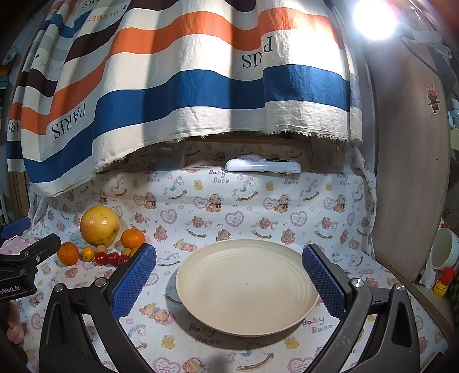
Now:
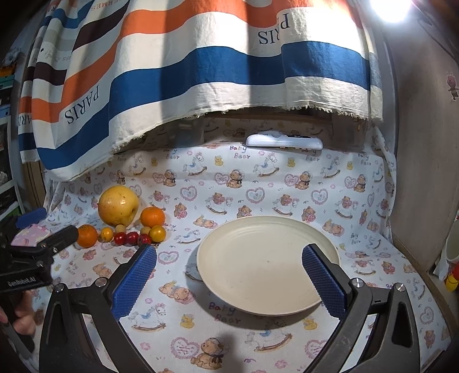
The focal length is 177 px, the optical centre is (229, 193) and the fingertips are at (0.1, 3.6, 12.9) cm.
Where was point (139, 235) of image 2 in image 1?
[120, 256]
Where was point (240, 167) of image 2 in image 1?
[219, 191]
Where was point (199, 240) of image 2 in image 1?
[179, 263]
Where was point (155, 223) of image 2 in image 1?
[136, 245]
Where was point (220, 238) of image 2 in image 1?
[199, 260]
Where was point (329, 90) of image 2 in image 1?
[309, 114]
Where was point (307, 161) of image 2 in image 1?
[285, 185]
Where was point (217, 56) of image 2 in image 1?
[199, 80]
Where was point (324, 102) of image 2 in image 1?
[303, 126]
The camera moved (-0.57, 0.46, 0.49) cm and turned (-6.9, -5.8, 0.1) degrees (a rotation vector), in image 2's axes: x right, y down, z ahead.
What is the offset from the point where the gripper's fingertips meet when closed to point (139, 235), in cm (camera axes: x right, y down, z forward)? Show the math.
Same point in image 1: (120, 256)
Lens distortion: too large to triangulate
Depth by eye ≈ 26.8 cm
Right of the camera ≈ -15.4 cm
Down from the camera ≈ 7.2 cm
Offset = (right, down, depth) - fingertips = (-15.4, 7.2, 26.8) - (0.1, 3.6, 12.9) = (-15.5, 3.6, 13.9) cm
Would the fingertips close on that exact spot? no
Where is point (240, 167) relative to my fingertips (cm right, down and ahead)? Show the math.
Same point in image 1: (219, 191)
Lens distortion: small
Corrected for the turn = (219, 191) rotated by (6.9, 5.8, -0.1) degrees = (237, 170)
Shift in x = 237 - 240 = -3 px, too small to triangulate
Depth by eye ≈ 31.7 cm
Right of the camera = (x - centre x) · depth / focal length = (240 - 229) · 31.7 / 177 = 2.0 cm
Down from the camera = (y - centre y) · depth / focal length = (167 - 193) · 31.7 / 177 = -4.7 cm
Offset = (right, down, depth) - fingertips = (2.0, -4.7, 31.7) - (0.1, 3.6, 12.9) = (1.9, -8.3, 18.8) cm
Would the fingertips close on that exact spot? no
